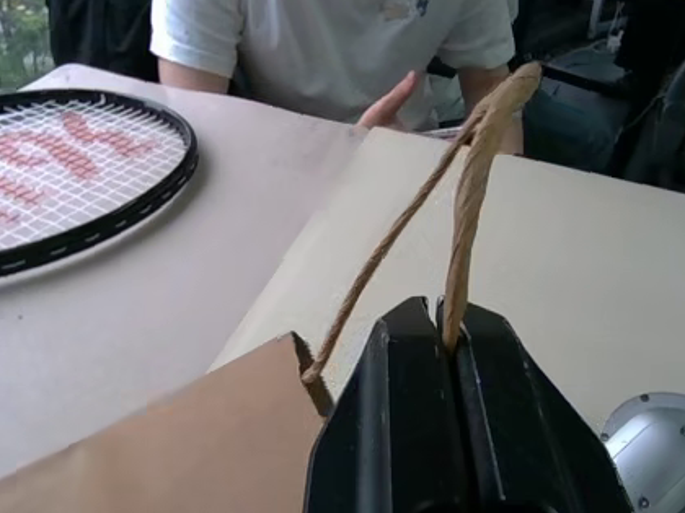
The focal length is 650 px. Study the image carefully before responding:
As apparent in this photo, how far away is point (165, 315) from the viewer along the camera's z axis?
17.63 inches

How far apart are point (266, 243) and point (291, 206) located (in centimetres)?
5.9

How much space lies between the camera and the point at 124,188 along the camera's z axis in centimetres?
55.0

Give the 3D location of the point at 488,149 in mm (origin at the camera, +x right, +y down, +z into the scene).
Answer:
(19, -14, 82)

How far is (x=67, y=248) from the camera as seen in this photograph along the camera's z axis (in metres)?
0.48

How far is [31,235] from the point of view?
0.49 m

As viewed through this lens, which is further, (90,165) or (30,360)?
(90,165)

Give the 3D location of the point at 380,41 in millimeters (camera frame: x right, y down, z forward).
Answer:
(53, -294, 897)

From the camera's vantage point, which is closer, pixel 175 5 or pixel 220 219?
pixel 220 219

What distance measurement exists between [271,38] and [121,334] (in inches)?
21.88

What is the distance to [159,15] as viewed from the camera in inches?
32.93

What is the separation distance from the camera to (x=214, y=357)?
0.42 m

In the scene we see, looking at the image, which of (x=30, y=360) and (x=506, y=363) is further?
(x=30, y=360)

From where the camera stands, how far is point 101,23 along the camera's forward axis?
0.85 meters

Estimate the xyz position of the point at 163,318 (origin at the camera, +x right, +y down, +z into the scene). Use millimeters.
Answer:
(-121, 43, 445)

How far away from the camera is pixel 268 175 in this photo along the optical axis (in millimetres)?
607

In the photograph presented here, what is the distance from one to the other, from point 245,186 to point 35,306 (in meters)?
0.21

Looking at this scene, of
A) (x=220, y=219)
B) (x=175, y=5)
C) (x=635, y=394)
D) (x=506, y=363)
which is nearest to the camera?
(x=506, y=363)

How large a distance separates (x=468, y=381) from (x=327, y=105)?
0.88m

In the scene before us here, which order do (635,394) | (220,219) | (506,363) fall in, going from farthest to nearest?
(220,219) → (635,394) → (506,363)

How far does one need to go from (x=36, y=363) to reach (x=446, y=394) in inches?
15.49

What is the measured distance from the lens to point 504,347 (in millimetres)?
77

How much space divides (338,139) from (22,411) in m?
0.41
